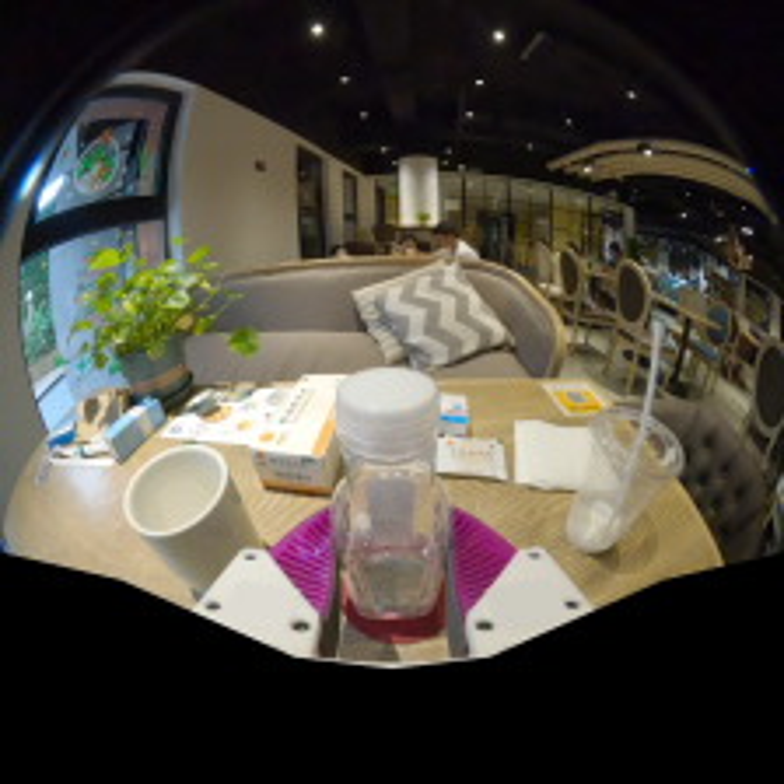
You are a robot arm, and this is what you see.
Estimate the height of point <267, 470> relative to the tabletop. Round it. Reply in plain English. It's 3cm up.
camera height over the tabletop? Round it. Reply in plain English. The camera is at 22cm.
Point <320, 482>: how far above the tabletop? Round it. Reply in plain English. Its height is 2cm.
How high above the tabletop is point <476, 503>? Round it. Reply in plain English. Its height is 0cm.
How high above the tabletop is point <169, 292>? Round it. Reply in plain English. Its height is 19cm.
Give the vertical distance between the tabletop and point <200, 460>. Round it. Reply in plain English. Its height is 9cm.
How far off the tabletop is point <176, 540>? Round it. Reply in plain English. Its height is 9cm.
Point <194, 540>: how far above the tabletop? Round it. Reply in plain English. Its height is 9cm.
